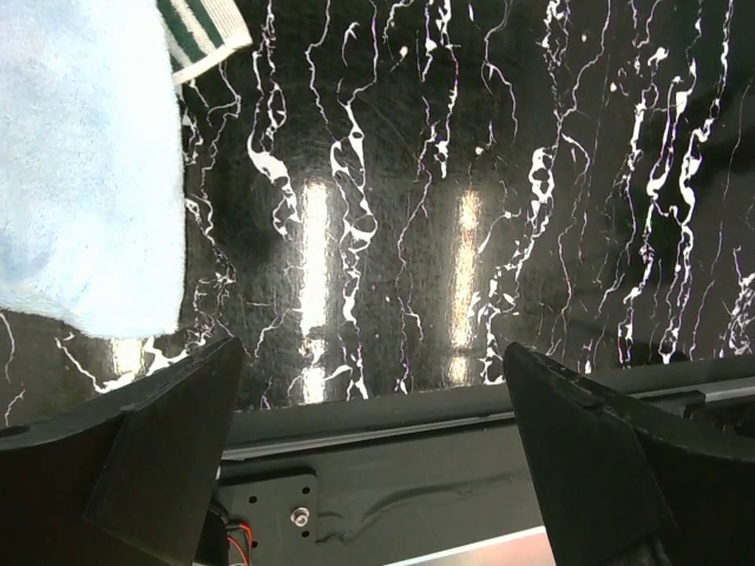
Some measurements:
**Which half of the photo, left or right, would you crop off to keep the part of the ribbed green-striped towel at x=205, y=30?**
Right.

**Of left or right, which half of the picture contains the part of the blue towel at x=92, y=177?**
Left.

